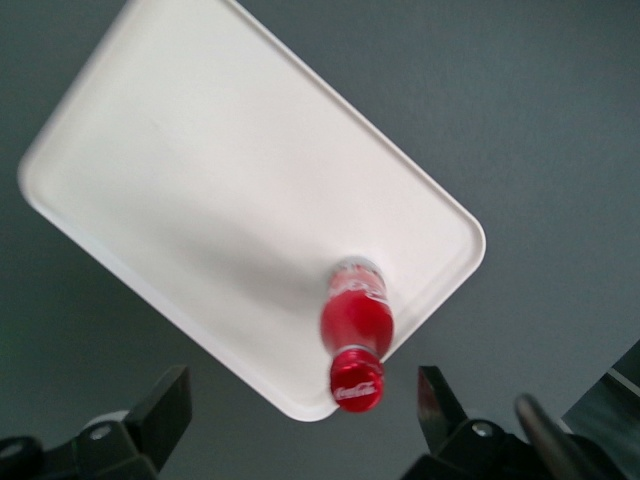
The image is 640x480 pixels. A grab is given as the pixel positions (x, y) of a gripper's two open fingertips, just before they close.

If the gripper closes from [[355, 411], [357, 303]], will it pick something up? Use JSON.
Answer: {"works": true}

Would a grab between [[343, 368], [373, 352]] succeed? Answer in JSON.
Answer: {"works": false, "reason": "too_narrow"}

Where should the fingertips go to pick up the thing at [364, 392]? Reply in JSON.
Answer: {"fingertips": [[312, 358], [398, 359]]}

